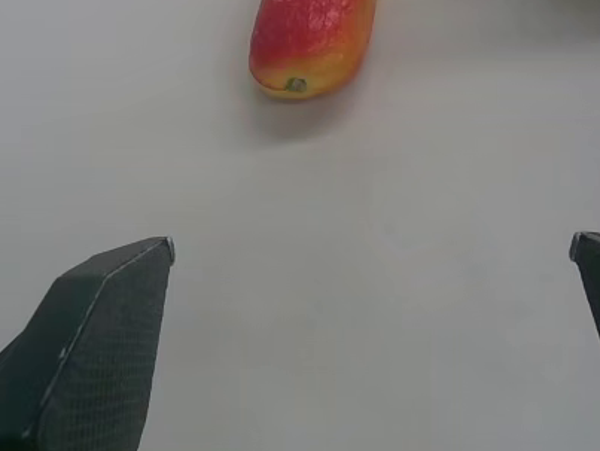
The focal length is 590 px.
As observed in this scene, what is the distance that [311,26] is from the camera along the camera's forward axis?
22.0cm

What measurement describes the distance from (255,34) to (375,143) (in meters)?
0.064

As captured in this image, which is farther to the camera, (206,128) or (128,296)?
(206,128)

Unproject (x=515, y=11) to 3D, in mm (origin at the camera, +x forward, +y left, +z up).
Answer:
(265, -98, 98)

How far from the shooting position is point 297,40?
220 millimetres

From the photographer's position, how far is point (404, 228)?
20.9 cm

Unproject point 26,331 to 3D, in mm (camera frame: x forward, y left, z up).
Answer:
(67, 31, -12)

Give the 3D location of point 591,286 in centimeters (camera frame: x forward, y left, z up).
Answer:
(9.8, -4.9, -1.0)

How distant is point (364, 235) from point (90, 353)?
5.85 inches

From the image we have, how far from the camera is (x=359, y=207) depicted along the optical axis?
21.6cm

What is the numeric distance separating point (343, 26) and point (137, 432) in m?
0.179

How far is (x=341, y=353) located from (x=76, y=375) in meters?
0.122

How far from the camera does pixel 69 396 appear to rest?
6.3cm

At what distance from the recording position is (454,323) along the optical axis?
0.595ft

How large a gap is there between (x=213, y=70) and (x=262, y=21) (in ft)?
0.137

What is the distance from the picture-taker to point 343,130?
0.781 feet

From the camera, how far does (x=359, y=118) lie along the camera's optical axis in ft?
0.790

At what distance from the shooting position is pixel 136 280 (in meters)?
0.085

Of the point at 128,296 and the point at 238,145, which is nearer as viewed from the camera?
the point at 128,296
